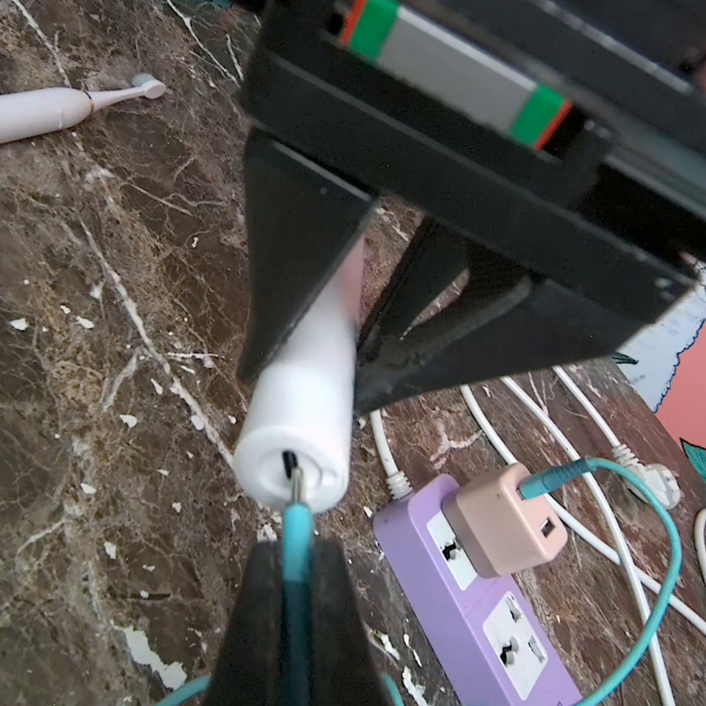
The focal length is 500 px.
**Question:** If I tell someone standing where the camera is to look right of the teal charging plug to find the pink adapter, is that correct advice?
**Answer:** yes

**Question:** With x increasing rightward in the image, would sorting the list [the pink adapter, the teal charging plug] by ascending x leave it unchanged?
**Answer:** no

